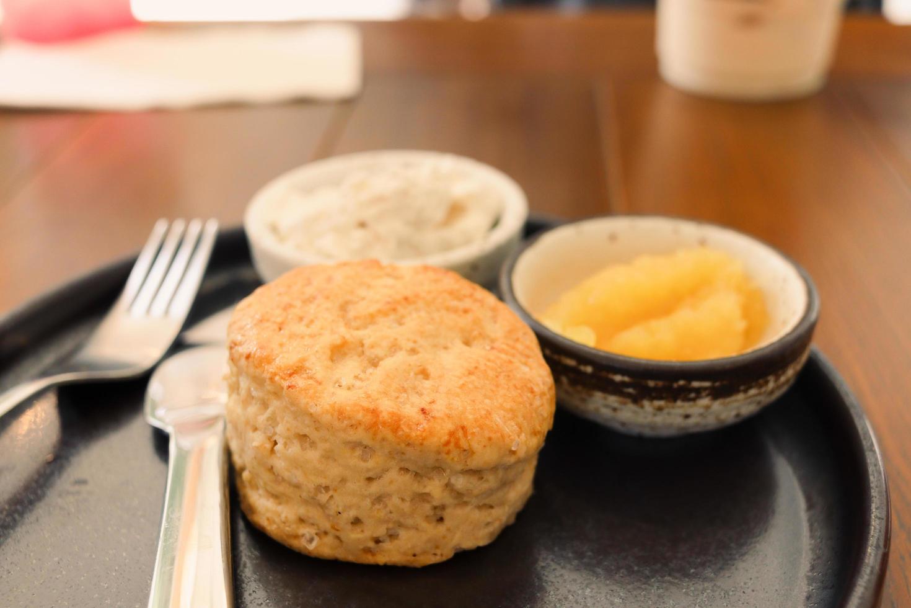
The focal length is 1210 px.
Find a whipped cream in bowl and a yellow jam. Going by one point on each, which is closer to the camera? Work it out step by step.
Whipped cream in bowl: at (389, 213), depth ≈ 34.4 cm
Yellow jam: at (664, 307), depth ≈ 30.6 cm
Depths: 30.6 < 34.4
Answer: yellow jam
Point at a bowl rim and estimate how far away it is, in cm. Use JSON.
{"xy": [658, 363], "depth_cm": 27.2}
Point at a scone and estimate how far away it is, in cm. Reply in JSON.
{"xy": [383, 411], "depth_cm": 24.5}
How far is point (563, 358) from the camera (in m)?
0.280
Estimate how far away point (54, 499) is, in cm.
26.7
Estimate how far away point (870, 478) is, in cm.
25.7
